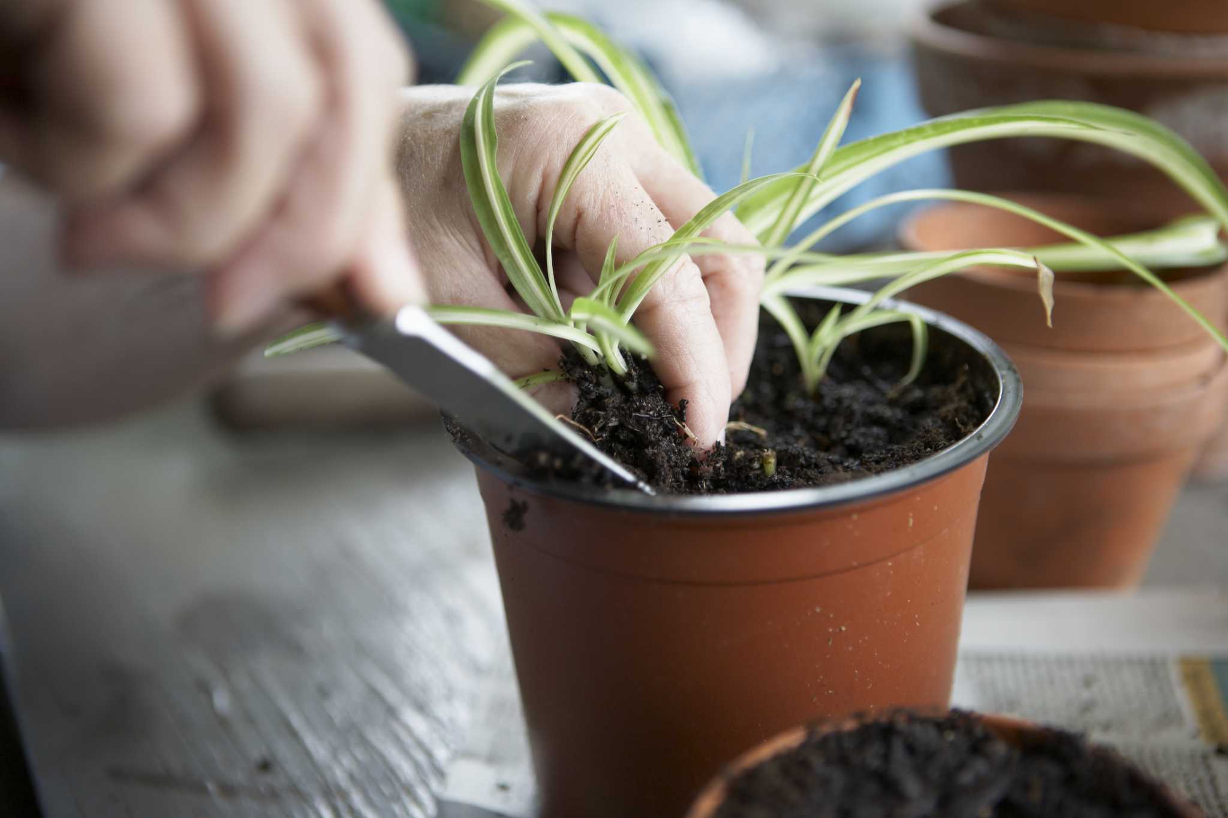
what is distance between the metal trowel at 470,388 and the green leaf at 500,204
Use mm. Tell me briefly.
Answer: 63 mm or so.
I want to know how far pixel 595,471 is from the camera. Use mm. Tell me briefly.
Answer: It's roughly 306 mm from the lens.
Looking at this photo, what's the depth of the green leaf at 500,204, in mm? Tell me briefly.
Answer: Looks like 318 mm.
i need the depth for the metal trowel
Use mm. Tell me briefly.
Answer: 278 mm, roughly.
